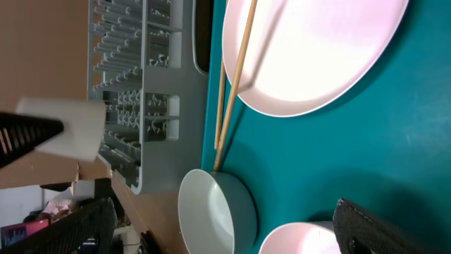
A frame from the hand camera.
In its own frame, the gripper should go toward the white plate at (320, 39) by 8.3 cm to the right and 5.8 cm up.
Relative to the end effector, the chopstick at (243, 49) falls on the right.
The TCP must translate sideways to align with the bowl at (216, 209), by 1.1 cm to the left.
